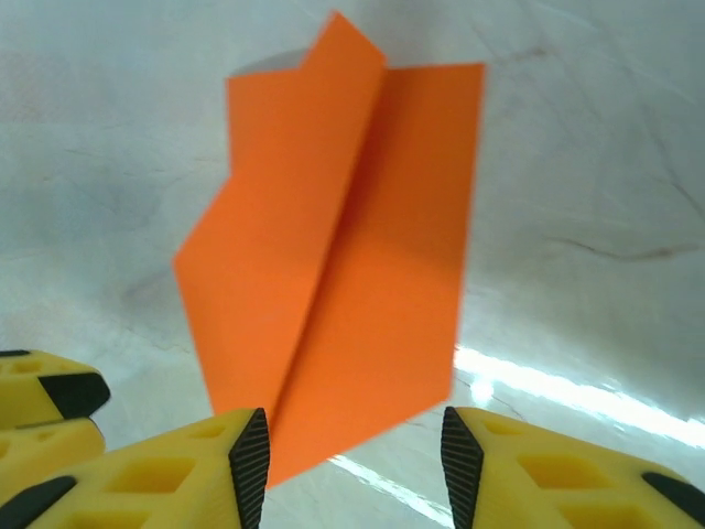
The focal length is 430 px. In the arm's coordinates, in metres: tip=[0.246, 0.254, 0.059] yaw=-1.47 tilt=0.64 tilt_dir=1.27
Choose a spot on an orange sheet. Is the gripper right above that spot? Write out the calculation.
Orange sheet: pixel (320, 280)
Going straight down, the gripper lands at: (445, 350)
Error right in the picture ≈ -0.047 m
Error up in the picture ≈ 0.017 m
Picture right, in the arm's axes = (cos(yaw), sin(yaw)) = (cos(-1.47), sin(-1.47)) = (0.101, -0.995)
Picture up, in the arm's axes = (-sin(yaw), cos(yaw)) = (0.995, 0.101)
Move = error right * picture right + error up * picture up = -0.047 * (0.101, -0.995) + 0.017 * (0.995, 0.101) = (0.012, 0.048) m
New position = tip + move = (0.246, 0.254) + (0.012, 0.048) = (0.258, 0.302) m
Length of the move = sqrt(0.012^2 + 0.048^2) = 0.049 m
Lined up (within 0.02 m)? 0.049 >= 0.02, so no
